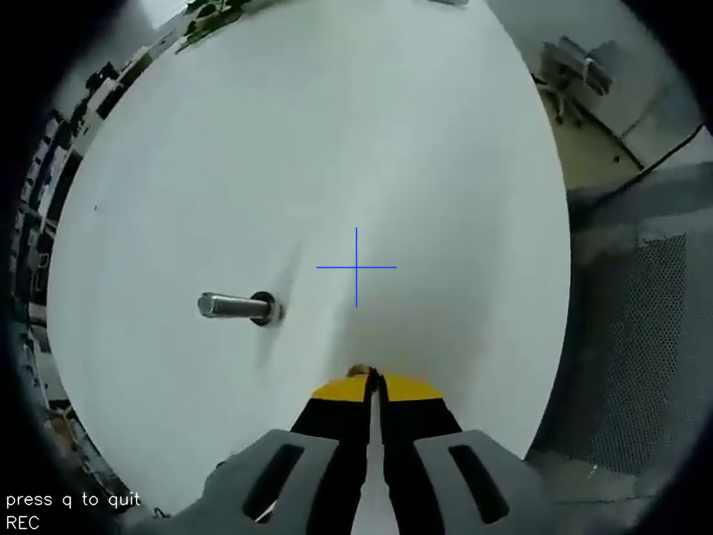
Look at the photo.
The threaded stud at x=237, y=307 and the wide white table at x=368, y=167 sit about 117mm from each other.
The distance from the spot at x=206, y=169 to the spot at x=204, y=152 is 27mm.
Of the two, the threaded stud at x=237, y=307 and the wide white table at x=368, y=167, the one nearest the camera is the threaded stud.
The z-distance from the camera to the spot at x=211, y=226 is 142mm.
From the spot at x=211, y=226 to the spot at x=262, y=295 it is 76mm.
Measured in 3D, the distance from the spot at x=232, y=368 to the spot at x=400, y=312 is 115mm.
